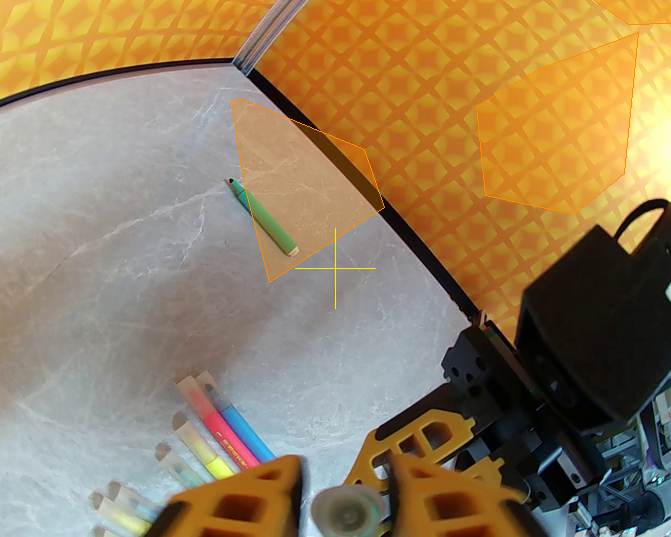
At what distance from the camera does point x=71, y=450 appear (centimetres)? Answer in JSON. {"answer_cm": 17.6}
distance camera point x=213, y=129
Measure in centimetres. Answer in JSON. {"answer_cm": 46.3}
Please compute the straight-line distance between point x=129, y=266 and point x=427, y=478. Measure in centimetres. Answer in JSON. {"answer_cm": 30.0}
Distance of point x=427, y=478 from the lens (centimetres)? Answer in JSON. {"answer_cm": 7.1}
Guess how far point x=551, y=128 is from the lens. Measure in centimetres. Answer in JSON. {"answer_cm": 51.1}
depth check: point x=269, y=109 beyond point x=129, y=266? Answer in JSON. {"answer": true}
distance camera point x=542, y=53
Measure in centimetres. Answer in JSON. {"answer_cm": 45.3}
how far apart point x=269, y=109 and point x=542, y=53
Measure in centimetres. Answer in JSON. {"answer_cm": 49.4}
